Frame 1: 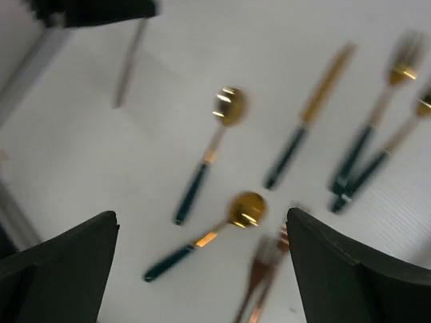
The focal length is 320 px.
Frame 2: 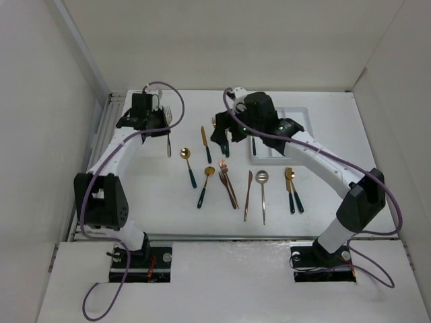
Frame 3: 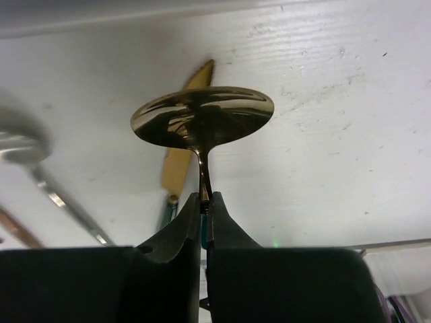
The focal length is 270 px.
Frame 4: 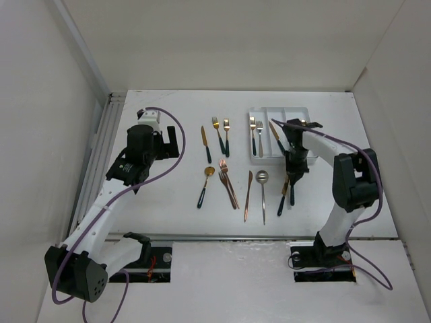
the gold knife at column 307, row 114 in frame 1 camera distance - 15 inches
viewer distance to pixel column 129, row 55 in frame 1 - 19 inches
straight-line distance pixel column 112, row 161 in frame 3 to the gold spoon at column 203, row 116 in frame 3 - 3 inches
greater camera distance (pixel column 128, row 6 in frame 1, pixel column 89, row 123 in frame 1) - pixel column 89, row 123 in frame 1
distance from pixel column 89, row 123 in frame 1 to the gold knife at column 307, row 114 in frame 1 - 12 inches
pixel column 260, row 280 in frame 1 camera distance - 14 inches
